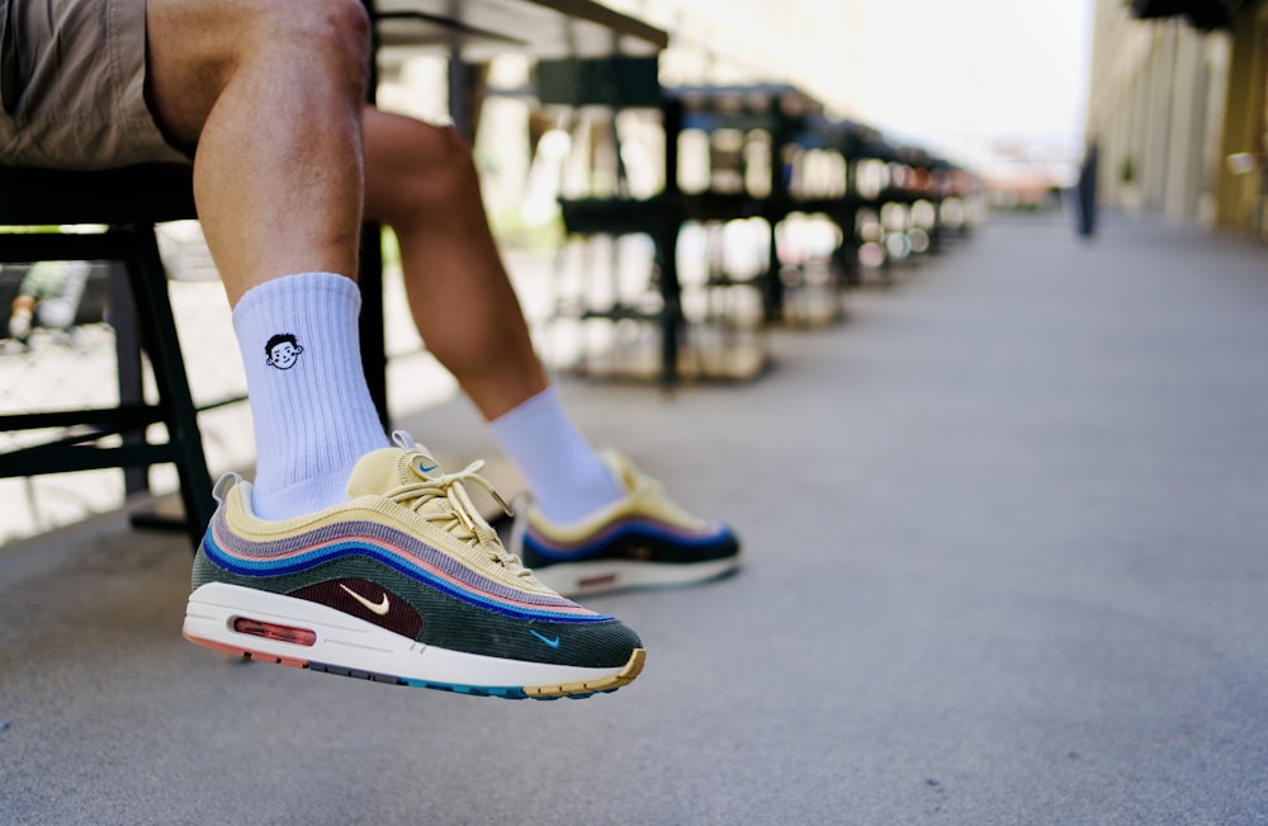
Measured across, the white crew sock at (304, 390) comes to 77 mm.
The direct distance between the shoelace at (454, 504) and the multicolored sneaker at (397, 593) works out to 77 mm.
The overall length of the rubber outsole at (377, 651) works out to 275 mm.
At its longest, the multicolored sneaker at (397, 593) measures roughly 279 mm.
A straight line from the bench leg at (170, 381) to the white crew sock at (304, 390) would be 371 mm long.
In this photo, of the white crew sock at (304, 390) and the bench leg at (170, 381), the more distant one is the bench leg.
